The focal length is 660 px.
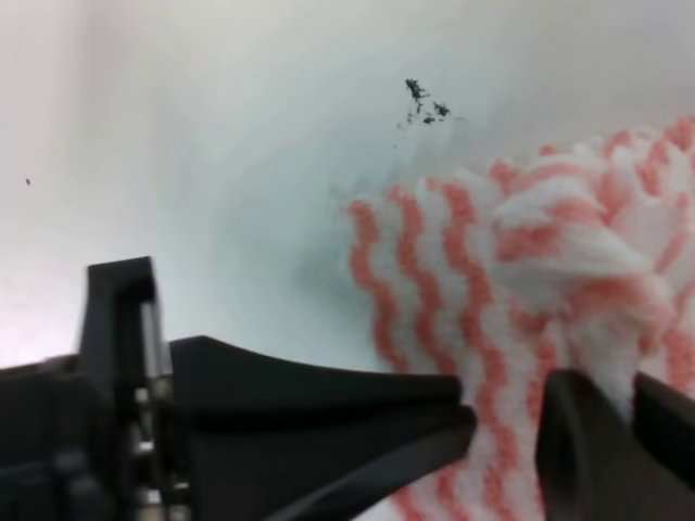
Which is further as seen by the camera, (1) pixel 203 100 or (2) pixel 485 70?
(1) pixel 203 100

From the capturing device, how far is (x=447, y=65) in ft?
0.597

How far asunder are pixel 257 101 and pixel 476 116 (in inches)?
2.94

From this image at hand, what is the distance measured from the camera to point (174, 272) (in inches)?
9.62

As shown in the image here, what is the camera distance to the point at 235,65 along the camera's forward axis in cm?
21.9

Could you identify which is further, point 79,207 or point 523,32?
point 79,207

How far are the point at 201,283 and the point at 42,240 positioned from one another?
9.0 cm

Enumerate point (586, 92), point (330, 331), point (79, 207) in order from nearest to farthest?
point (586, 92)
point (330, 331)
point (79, 207)

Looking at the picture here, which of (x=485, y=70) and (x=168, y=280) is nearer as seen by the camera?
(x=485, y=70)

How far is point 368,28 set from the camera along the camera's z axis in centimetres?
19.3

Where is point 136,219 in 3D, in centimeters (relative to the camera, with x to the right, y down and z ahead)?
(-7.6, -2.3, 25.2)

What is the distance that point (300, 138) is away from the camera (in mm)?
209

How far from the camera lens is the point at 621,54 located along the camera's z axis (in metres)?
0.160

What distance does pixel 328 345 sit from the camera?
209 mm

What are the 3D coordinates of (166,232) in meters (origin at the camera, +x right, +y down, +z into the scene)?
(-0.062, -0.018, 0.245)

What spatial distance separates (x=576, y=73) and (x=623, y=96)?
0.013 m

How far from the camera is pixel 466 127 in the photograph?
0.181m

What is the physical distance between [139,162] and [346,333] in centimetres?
10.9

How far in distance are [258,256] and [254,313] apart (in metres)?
0.019

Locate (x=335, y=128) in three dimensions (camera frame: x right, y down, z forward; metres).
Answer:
(0.000, -0.046, 0.202)

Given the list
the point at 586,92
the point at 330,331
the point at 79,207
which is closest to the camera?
the point at 586,92

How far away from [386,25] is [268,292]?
0.091 m

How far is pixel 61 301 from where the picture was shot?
28.0cm
